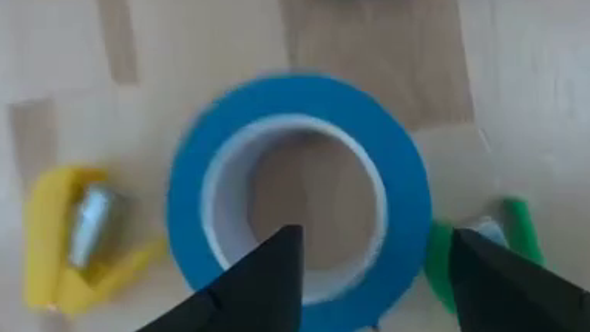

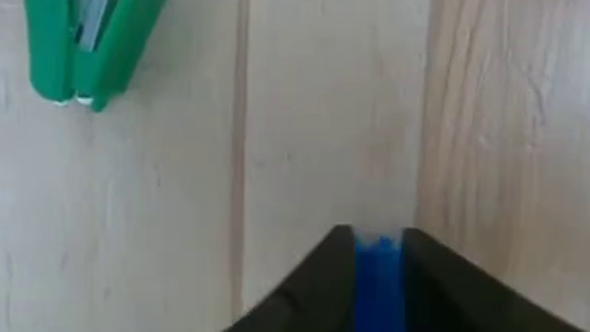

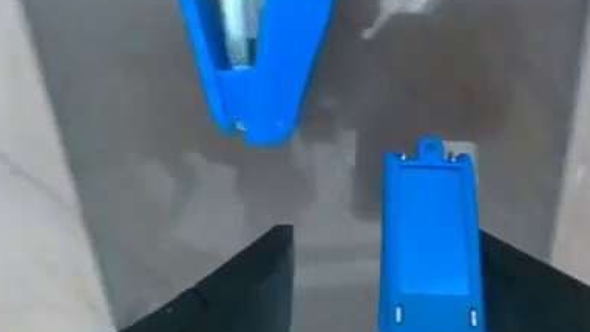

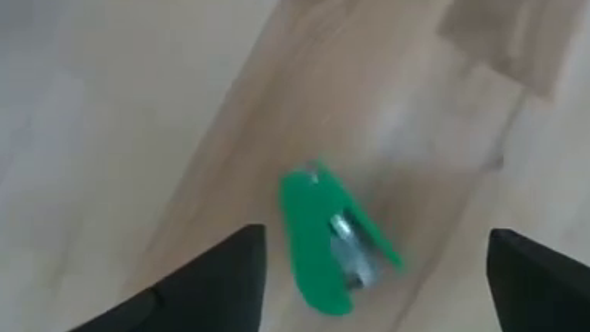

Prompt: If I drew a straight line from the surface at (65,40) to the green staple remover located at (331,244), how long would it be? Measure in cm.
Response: approx. 9.3 centimeters

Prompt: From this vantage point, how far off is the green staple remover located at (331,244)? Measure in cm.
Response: approx. 13.9 centimeters

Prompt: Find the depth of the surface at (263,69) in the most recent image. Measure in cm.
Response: approx. 14.4 centimeters

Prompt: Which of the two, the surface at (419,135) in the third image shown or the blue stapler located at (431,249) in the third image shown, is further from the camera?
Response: the surface at (419,135) in the third image shown

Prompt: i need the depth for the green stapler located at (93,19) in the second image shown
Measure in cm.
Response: approx. 12.0 centimeters

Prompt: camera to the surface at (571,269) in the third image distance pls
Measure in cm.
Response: approx. 13.2 centimeters

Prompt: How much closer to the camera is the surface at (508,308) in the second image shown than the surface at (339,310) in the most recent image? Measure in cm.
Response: 7.1 centimeters

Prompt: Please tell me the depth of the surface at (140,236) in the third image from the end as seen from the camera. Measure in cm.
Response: approx. 14.0 centimeters

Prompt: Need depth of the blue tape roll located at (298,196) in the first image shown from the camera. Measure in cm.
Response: approx. 13.7 centimeters

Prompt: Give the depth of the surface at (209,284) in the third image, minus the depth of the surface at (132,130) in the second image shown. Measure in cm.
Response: -5.9 centimeters

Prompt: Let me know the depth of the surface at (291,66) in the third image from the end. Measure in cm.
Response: approx. 12.4 centimeters

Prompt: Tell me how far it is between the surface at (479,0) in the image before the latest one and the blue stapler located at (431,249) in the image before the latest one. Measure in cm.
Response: approx. 5.5 centimeters

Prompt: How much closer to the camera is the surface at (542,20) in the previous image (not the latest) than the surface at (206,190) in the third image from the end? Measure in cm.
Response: 2.9 centimeters

